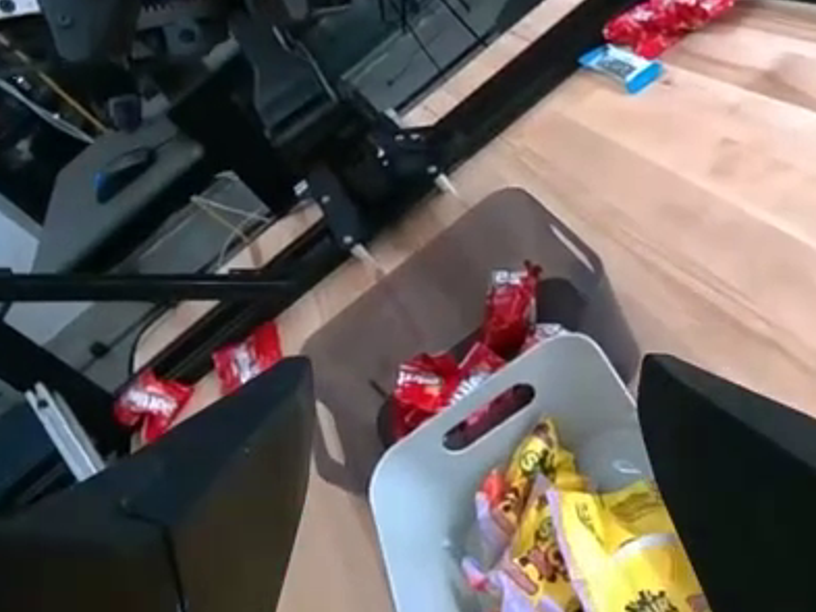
If a printed copy of the photo were rotated by 180 degrees once, where would the yellow packet near (632, 575) be, right or left?
[a] right
[b] left
b

As the wrist camera sees it, which direction, right or left, brings the gripper toward contact with the yellow packet near (632, 575)?
[a] left
[b] right
b

